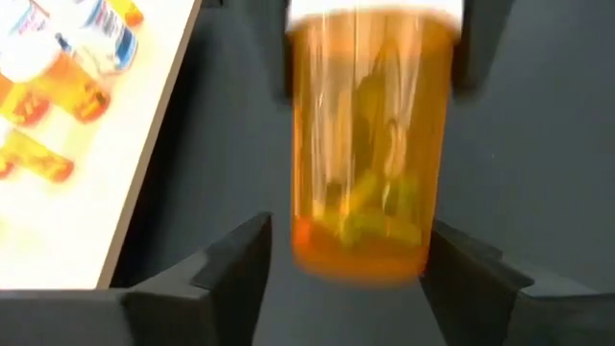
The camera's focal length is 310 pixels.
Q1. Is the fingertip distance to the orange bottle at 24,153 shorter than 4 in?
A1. no

